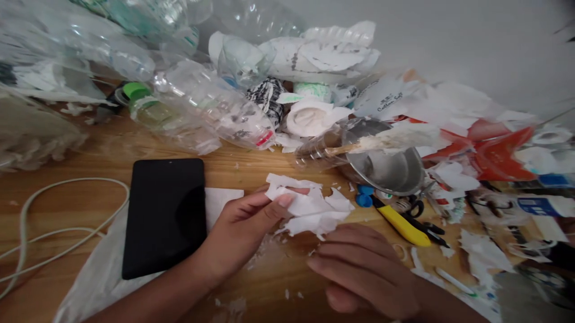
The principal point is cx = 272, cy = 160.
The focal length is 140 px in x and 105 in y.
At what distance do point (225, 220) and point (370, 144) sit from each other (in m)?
0.194

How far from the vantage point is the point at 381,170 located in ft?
1.034

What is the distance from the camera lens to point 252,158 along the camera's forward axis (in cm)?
23.6

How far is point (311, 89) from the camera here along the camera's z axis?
0.718 feet

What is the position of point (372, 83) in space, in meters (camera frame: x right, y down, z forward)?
(0.209, -0.215, 0.299)

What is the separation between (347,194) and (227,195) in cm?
22.1

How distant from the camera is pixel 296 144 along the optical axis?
0.250m

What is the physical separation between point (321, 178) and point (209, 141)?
0.208 meters

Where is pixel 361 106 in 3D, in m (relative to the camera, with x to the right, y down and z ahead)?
(0.197, -0.160, 0.317)

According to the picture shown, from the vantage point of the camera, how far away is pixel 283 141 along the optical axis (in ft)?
0.790

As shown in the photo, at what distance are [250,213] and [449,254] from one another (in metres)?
0.461

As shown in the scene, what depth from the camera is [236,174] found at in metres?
0.221

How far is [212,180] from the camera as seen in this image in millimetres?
208

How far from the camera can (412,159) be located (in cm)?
29.0

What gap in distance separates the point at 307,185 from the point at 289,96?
0.172 metres

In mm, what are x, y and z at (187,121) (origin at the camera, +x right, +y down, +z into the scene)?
(-96, -59, 160)

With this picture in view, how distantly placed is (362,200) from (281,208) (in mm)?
215

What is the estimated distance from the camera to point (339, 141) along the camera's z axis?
224 mm
